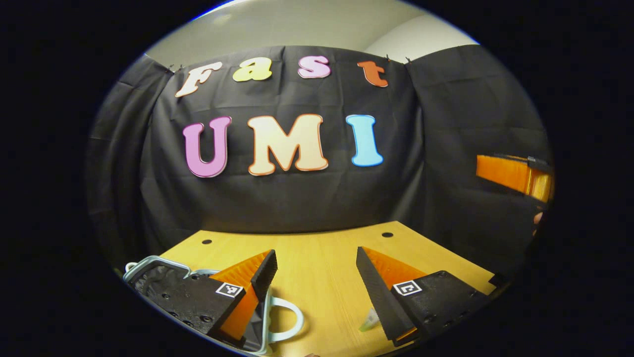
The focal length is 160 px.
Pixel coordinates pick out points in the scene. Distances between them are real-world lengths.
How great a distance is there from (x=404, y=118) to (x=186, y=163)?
115.3 centimetres

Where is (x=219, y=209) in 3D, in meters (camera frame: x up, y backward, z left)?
(-0.156, -0.658, 0.475)

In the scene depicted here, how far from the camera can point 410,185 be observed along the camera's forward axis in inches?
29.49

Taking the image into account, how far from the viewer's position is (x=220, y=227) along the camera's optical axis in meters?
0.678

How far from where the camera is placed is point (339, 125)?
67.2 cm

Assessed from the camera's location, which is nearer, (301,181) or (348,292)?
(348,292)

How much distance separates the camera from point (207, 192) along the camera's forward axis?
0.634 m

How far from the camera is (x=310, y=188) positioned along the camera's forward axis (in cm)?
68.0

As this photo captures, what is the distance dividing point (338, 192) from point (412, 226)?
52.0 centimetres

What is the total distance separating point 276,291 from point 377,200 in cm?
61.6

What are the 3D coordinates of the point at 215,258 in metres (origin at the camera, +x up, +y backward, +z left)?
(-0.321, -0.432, 0.373)

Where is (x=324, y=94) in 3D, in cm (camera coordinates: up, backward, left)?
(48.0, -67.1, -3.6)

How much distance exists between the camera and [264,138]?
629mm

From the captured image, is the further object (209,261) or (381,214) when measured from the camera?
(381,214)

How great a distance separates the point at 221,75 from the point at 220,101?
0.739ft

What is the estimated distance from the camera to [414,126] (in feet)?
2.285

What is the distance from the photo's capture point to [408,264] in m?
0.368

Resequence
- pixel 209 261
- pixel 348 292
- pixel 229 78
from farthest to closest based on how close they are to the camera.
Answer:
1. pixel 229 78
2. pixel 209 261
3. pixel 348 292

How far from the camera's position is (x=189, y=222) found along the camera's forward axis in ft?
2.152

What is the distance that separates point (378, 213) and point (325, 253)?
379mm

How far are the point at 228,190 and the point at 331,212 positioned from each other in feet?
1.608

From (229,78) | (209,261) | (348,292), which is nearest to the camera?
(348,292)

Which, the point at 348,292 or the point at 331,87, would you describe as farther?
the point at 331,87
